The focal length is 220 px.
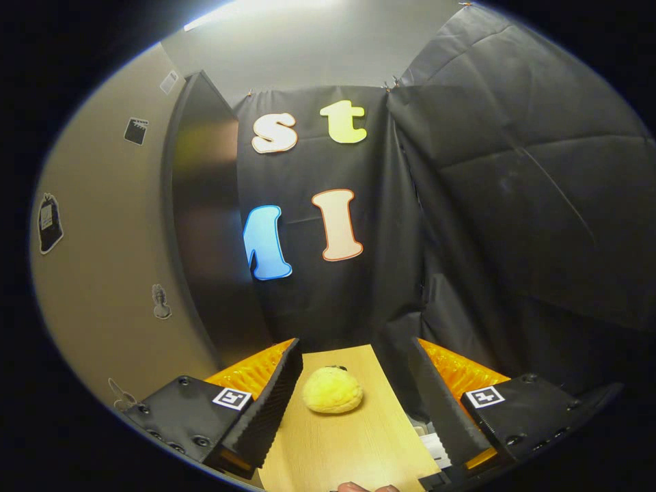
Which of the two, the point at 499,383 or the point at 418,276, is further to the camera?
the point at 418,276

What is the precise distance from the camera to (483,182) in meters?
0.381

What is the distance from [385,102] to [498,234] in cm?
84.2

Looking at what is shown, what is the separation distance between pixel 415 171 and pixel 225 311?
744 mm

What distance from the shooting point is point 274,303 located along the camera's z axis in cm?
78.7

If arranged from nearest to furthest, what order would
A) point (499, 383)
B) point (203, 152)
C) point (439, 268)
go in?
1. point (499, 383)
2. point (203, 152)
3. point (439, 268)

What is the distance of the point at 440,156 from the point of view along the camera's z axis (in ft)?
1.691

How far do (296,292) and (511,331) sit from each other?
72.1cm

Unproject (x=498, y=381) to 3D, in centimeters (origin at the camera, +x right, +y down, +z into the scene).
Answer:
(8.2, 7.8, 6.2)

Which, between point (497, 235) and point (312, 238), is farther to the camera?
point (312, 238)

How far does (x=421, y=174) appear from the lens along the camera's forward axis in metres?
0.654

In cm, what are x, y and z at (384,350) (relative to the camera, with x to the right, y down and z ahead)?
(23.4, 51.7, 83.1)

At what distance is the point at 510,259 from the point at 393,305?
0.547 meters

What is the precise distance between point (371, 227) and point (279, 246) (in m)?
0.358

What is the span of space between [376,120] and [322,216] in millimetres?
543

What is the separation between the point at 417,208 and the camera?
2.439ft

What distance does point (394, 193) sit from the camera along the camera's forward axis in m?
0.789

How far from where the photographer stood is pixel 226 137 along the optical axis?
0.444m

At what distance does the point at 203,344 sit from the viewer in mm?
276

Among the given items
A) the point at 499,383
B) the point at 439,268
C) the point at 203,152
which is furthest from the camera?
the point at 439,268

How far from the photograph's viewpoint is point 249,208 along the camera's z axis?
2.519 feet

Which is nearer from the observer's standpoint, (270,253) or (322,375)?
(322,375)

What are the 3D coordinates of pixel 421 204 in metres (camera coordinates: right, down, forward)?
(0.332, -0.172, 0.723)
